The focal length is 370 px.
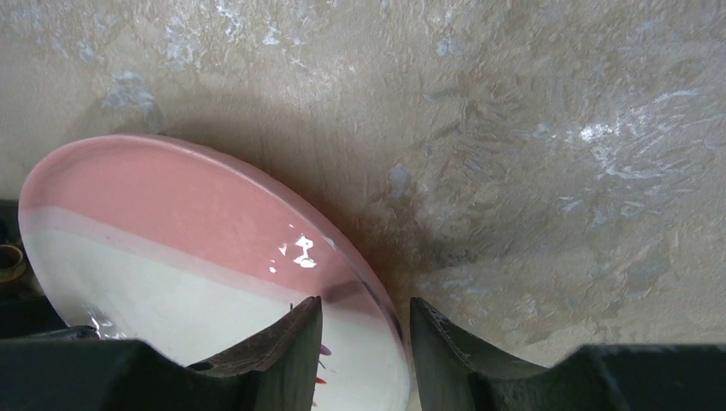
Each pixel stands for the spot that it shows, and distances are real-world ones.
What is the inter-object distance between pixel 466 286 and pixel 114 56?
0.589ft

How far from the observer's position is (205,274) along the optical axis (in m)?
0.175

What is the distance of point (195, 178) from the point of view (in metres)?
0.147

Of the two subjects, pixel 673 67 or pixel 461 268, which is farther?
pixel 461 268

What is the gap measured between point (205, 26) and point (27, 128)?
13.3 cm

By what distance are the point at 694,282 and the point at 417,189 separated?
10.5 centimetres

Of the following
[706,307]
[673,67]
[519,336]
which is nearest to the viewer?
[673,67]

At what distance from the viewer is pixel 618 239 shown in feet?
0.435

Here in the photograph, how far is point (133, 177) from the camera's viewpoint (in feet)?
0.510

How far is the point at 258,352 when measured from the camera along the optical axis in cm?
8.4

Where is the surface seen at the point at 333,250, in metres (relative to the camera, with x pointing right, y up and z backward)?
(-0.014, -0.015, -0.141)

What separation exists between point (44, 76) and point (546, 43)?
0.215m

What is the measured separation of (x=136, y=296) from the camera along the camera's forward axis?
201 mm

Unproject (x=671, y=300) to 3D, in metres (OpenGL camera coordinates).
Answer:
(0.114, -0.034, -0.138)

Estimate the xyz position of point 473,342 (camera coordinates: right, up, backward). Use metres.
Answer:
(0.026, -0.032, -0.091)

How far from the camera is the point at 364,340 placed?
16.1 centimetres

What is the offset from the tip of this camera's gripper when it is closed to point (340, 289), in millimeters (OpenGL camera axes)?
(-10, 4, -4)

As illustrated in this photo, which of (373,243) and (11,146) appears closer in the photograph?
(373,243)

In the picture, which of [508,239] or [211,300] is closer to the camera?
[508,239]

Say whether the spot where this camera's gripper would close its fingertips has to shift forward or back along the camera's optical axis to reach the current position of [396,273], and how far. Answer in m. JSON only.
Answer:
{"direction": "forward", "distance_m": 0.024}

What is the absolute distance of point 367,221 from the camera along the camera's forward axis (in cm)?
16.0

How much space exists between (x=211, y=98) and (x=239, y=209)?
0.156 ft

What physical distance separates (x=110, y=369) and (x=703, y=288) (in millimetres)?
176

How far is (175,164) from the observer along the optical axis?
0.146 meters

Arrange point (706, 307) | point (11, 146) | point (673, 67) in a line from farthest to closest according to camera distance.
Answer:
1. point (11, 146)
2. point (706, 307)
3. point (673, 67)

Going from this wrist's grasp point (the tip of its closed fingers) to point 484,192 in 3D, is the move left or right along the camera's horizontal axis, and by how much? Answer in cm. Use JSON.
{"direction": "right", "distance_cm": 4.5}

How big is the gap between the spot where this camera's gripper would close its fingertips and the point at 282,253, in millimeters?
39
